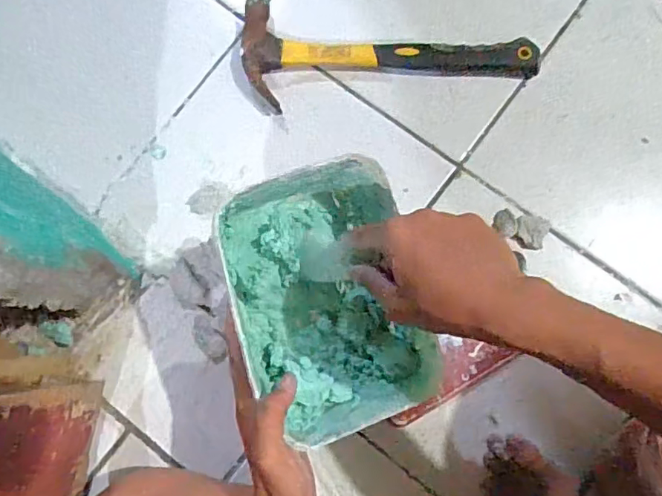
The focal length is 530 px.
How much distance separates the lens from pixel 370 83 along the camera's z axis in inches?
23.79

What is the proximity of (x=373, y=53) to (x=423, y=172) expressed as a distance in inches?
5.76

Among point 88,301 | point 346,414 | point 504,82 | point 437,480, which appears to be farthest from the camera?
point 504,82

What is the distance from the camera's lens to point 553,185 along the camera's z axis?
59.0 cm

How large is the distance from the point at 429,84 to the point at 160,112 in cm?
31.2

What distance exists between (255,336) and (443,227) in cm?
19.7

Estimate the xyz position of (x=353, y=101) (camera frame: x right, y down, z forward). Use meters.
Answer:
(0.025, -0.167, 0.605)

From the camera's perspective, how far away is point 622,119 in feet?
1.93

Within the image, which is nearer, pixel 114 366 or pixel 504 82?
pixel 114 366

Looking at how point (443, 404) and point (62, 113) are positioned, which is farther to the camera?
point (62, 113)

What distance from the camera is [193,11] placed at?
2.092 feet

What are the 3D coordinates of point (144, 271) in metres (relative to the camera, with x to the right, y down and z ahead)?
(-0.205, 0.026, 0.577)

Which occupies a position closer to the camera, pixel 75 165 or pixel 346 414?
pixel 346 414

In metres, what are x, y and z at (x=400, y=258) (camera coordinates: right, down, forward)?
(0.042, 0.007, 0.323)

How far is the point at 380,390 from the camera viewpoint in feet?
1.42

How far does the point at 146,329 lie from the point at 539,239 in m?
0.43

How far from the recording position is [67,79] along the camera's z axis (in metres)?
0.64

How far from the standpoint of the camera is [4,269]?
35.9 cm

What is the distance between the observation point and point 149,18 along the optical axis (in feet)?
2.10

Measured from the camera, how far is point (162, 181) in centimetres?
60.6

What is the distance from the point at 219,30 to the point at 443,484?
565mm

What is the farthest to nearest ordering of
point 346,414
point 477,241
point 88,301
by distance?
point 88,301, point 346,414, point 477,241

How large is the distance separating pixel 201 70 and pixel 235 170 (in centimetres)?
12.9
